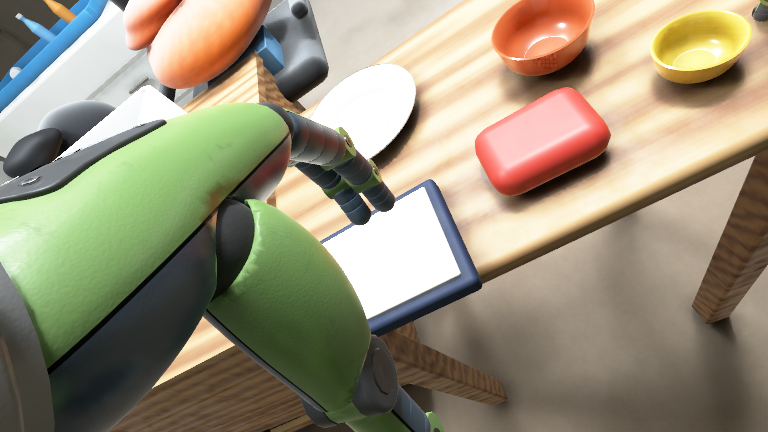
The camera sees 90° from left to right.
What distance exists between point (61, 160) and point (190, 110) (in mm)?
1277

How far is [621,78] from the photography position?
0.375m

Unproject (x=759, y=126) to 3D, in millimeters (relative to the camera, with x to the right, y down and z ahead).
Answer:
(291, -69, 298)

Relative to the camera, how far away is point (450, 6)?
6.165 ft

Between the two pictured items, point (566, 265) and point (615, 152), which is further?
point (566, 265)

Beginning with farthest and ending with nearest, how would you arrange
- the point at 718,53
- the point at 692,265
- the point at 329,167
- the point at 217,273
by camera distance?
1. the point at 692,265
2. the point at 718,53
3. the point at 329,167
4. the point at 217,273

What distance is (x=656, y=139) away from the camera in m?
0.332

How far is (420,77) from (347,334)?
0.488m

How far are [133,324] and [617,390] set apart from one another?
3.575ft

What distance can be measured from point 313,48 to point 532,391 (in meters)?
1.153

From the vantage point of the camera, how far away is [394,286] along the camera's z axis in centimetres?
36.3

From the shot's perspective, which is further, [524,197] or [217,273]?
[524,197]

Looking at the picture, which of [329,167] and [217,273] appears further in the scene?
[329,167]

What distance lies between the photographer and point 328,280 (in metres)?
0.088

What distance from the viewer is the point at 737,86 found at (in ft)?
1.046

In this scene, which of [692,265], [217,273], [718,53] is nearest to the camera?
[217,273]

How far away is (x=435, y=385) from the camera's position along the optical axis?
26.94 inches

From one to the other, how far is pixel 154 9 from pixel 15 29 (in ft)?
12.609

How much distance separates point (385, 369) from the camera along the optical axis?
0.109 metres

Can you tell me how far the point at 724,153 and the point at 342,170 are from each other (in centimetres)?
31.2

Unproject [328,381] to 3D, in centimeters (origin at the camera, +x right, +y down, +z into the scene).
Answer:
(-1.3, 4.0, 9.3)

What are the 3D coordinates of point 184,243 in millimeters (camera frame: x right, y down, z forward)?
(-34, 5, 65)

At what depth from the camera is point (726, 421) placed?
78.3 centimetres
